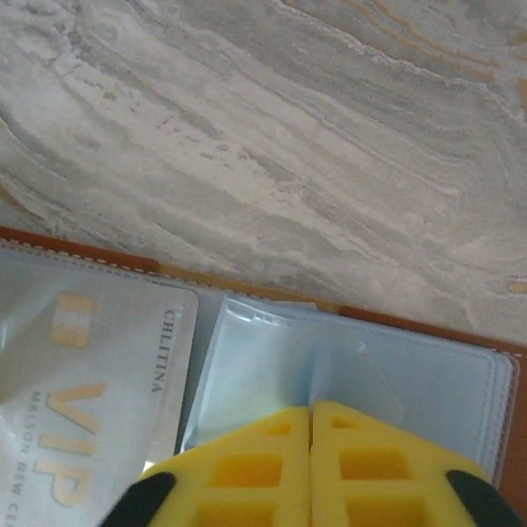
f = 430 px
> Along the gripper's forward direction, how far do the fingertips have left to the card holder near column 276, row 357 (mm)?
8 mm
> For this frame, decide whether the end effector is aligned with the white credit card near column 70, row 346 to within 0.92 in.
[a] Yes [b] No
[b] No
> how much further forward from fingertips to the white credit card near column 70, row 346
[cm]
0.8 cm
